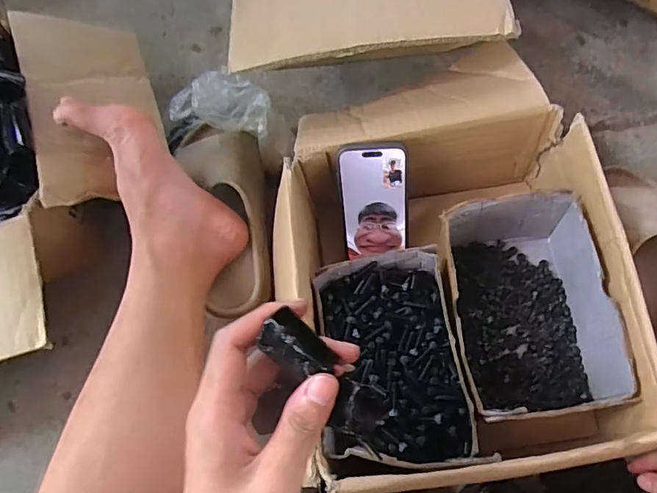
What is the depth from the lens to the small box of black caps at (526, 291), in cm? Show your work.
Edges: (508, 196), (557, 412)
Real size across the view ≈ 22.6 cm
Size in the image = √((557 − 508)² + (412 − 196)²) = 221 px
Focal length ≈ 490 px
Distance = focal length × real size / size in the image = 490 × 22.6 / 221 = 50.1 cm
